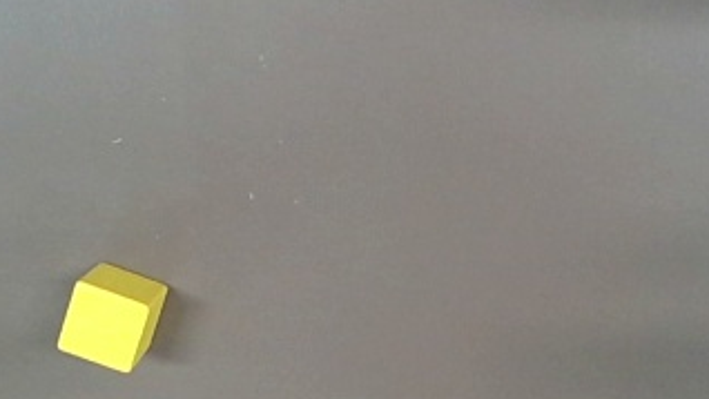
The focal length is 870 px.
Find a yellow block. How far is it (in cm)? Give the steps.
Pixel: (114, 304)
Edges: (97, 361), (126, 272)
Span in pixels = √((126 − 97)² + (361 − 272)²) = 94 px
Real span ≈ 6.0 cm
Depth = focal length × real span / span in pixels = 870 × 6.0 / 94 = 55.5 cm
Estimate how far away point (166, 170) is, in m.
0.578
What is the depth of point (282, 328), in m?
0.597
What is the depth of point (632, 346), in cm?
59.3
